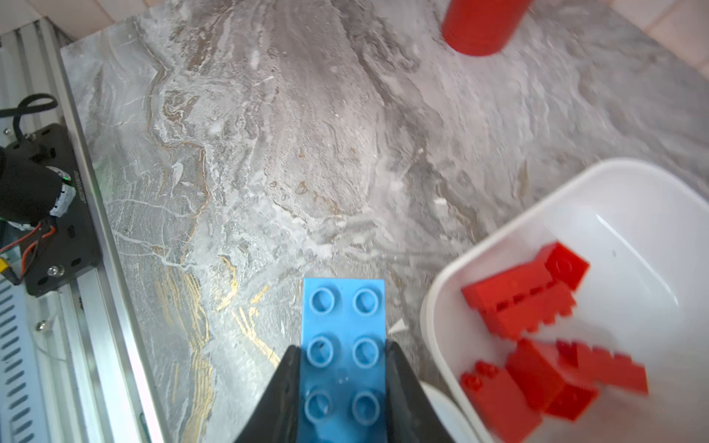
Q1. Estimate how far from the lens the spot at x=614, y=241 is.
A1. about 24.8 centimetres

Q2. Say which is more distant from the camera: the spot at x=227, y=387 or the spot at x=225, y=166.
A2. the spot at x=225, y=166

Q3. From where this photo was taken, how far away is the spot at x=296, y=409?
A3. about 8.3 centimetres

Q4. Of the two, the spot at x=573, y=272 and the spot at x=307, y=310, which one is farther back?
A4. the spot at x=573, y=272

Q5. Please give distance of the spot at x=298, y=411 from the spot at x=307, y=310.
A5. about 3.0 centimetres

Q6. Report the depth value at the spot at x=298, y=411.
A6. about 8.2 centimetres

